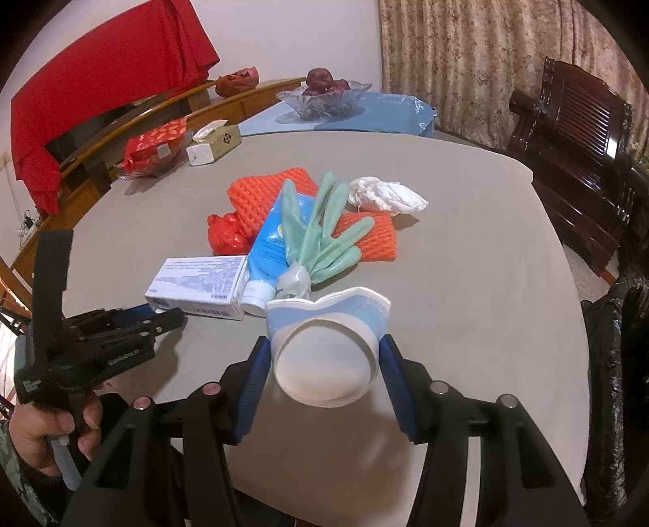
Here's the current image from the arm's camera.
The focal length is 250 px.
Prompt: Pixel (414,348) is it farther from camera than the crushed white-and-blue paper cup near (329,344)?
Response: yes

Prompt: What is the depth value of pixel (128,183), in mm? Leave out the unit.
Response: 604

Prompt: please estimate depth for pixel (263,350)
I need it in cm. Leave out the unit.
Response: 10.6

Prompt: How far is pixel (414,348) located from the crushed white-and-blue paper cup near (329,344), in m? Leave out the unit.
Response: 0.099

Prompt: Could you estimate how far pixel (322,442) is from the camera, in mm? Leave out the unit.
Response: 143

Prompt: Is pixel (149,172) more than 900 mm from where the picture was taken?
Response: no

